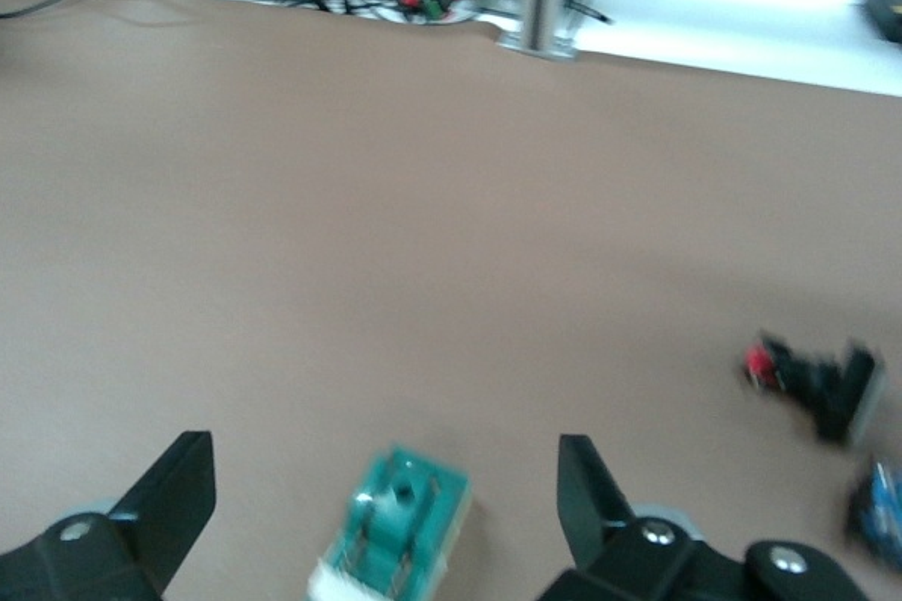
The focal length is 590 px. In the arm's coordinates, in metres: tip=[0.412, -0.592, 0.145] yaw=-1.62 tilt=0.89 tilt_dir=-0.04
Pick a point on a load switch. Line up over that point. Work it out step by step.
Load switch: at (395, 535)
Spot straight below the gripper: (404, 593)
Gap right in the image: about -0.004 m
Gap up in the image: about 0.020 m
Image right, in the arm's axes = (cos(yaw), sin(yaw)) = (cos(-1.62), sin(-1.62)) = (-0.049, -0.999)
Image up, in the arm's axes = (-sin(yaw), cos(yaw)) = (0.999, -0.049)
Move = gap right * image right + gap up * image up = -0.004 * (-0.049, -0.999) + 0.020 * (0.999, -0.049) = (0.020, 0.003) m
Goal = tip + move = (0.412, -0.592) + (0.020, 0.003) = (0.432, -0.589) m
Distance to move = sqrt(0.020^2 + 0.003^2) = 0.02022 m
Lined up to begin with (within 0.02 m)? 0.02022 >= 0.02, so no
